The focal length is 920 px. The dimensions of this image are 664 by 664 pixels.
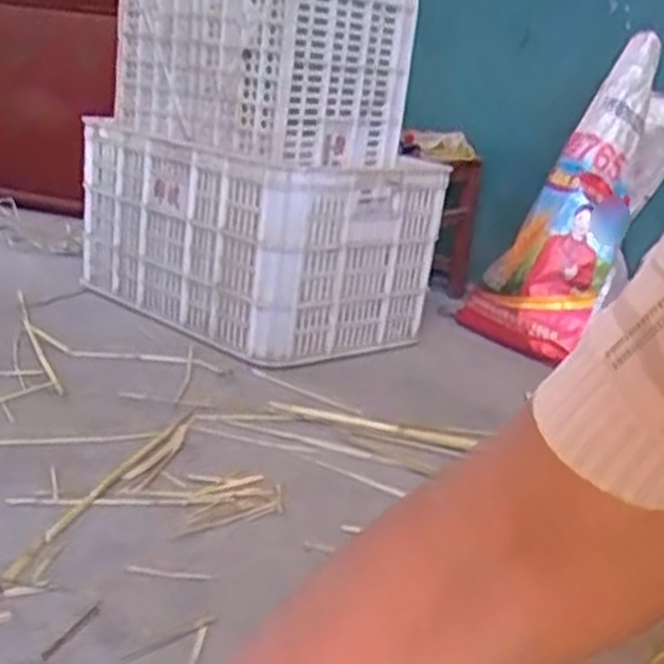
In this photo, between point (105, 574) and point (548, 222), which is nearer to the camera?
point (105, 574)

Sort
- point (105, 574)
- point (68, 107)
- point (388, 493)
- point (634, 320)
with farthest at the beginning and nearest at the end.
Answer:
point (68, 107)
point (388, 493)
point (105, 574)
point (634, 320)

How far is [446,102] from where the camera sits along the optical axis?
175.8 cm

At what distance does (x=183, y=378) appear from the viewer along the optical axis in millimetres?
1326

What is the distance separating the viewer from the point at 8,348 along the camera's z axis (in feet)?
4.457

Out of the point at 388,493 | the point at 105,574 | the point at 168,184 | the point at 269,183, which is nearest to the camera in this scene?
the point at 105,574

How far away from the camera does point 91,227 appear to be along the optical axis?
162.6 centimetres

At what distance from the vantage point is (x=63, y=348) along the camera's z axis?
1363mm

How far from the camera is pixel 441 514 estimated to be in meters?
0.329

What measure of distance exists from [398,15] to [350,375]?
1.846 feet

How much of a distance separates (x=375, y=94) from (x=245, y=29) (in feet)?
0.842

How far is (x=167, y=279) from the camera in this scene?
1.527 metres

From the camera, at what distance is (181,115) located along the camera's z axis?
1463 millimetres

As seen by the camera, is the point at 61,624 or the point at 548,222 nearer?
the point at 61,624

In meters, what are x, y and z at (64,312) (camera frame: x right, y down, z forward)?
(-0.453, -0.033, 1.551)

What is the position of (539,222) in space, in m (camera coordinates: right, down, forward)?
(0.347, -0.182, 1.598)

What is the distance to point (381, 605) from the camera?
1.051ft

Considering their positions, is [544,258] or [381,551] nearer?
[381,551]

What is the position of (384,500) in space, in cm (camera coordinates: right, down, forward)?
(6.0, 19.2, 105.0)

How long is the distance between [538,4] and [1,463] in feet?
4.380

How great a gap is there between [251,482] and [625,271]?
85.1cm

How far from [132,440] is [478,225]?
3.348 ft

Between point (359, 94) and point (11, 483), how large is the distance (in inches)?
33.58
